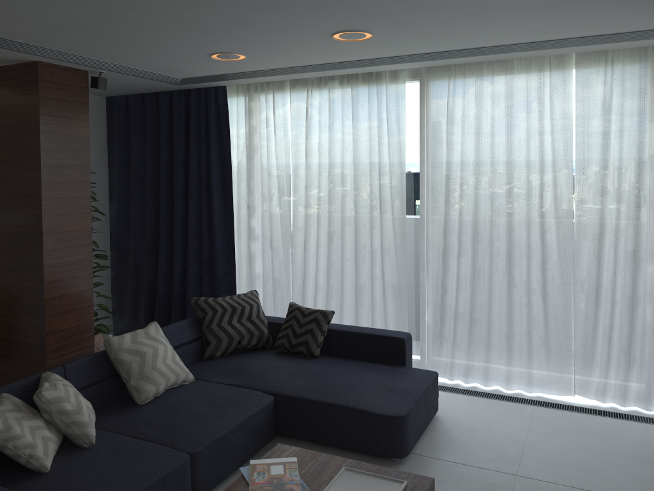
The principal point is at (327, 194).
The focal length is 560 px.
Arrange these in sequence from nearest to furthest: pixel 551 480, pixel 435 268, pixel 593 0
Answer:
pixel 593 0 < pixel 551 480 < pixel 435 268

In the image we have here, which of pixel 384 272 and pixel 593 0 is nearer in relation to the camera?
pixel 593 0

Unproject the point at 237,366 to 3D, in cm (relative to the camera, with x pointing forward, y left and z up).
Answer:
(402, 64, -122)

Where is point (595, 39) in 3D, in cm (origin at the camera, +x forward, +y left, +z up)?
(365, -174, 100)

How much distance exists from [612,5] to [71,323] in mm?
4283

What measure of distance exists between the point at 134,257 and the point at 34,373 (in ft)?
5.93

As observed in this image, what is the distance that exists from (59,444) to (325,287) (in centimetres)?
270

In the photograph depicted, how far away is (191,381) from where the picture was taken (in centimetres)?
378

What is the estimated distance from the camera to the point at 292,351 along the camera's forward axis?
429cm

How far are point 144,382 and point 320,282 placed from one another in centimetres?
204

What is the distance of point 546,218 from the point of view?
4216mm

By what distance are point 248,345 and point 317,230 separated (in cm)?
123

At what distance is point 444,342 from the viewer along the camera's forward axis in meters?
4.59

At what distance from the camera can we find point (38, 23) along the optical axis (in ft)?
10.4

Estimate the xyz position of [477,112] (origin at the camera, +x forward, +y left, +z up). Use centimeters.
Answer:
(438, -117, 64)

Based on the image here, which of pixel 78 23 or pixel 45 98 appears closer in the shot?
pixel 78 23

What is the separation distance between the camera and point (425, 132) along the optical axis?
4.74 m

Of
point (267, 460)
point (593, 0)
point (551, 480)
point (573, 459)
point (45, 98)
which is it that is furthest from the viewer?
point (45, 98)

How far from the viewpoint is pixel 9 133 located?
431cm

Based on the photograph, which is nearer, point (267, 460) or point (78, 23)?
point (267, 460)

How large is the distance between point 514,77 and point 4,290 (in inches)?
168

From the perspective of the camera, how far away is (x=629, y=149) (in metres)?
4.02

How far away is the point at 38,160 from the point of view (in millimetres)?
4182
